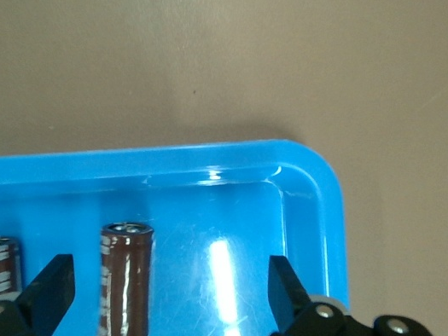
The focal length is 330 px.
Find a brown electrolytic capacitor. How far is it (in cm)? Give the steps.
Location: (126, 280)
Edge pixels: (102, 285), (149, 286)
Span in the image = √((149 - 102)² + (286 - 285)²) = 47 px
Actual span ≈ 2.5 cm
Depth = focal length × actual span / span in the image = 330 × 2.5 / 47 = 17.6 cm
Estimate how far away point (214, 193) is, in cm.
20.5
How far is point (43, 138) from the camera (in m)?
0.200
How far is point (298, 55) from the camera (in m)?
0.210
